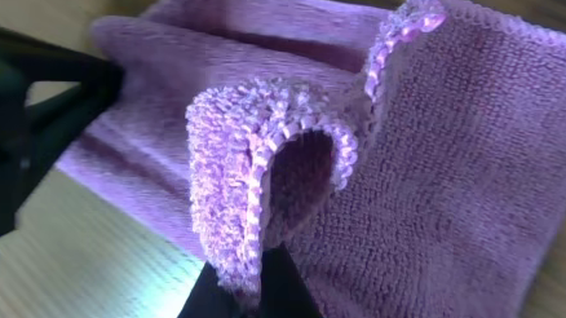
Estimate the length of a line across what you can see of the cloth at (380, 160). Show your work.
True span ≈ 17.7 cm
Opposite edges: (126, 72), (560, 223)
Span in the image = √((560 − 126)² + (223 − 72)²) = 460 px
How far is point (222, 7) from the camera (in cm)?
17.7
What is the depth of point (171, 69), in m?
0.181
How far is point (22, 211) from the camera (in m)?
0.233
